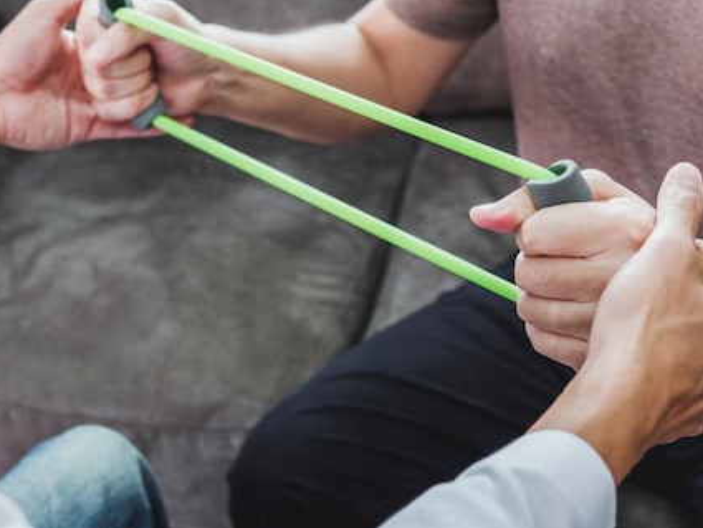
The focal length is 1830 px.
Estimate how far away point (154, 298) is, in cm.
172.7
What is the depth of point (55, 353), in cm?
167.6
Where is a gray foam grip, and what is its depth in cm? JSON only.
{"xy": [109, 19], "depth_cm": 141.8}
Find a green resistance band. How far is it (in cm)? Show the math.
Position in the image: (417, 128)
Edge pixels: (100, 19), (589, 197)
Size in the image = √((589 - 100)² + (197 - 19)²) = 520 px
Physical size ≈ 35.8 cm
Depth = focal length × physical size / size in the image = 1830 × 35.8 / 520 = 126.0 cm
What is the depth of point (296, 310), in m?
1.726
